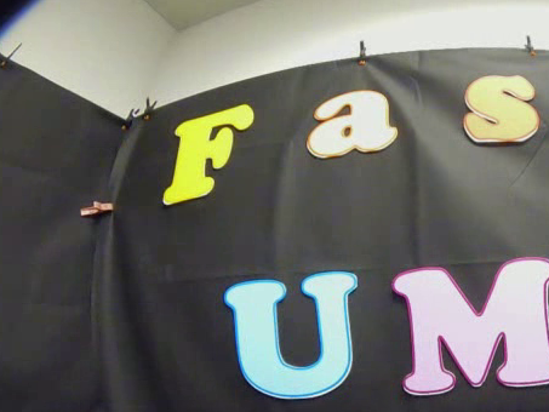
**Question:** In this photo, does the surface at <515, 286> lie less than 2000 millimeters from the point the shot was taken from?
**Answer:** Yes

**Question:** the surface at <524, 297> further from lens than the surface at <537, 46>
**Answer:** No

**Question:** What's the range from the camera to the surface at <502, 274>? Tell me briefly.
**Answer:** It's about 719 millimeters away.

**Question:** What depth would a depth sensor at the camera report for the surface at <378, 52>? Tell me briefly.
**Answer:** It's 1275 millimeters away.

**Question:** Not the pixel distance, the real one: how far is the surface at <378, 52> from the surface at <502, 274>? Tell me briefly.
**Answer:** Close to 972 millimeters.

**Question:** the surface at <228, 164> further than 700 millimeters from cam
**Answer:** Yes

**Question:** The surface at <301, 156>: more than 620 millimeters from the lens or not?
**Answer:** Yes

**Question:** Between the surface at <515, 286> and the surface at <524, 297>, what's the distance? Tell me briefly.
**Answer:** It comes to 33 millimeters.

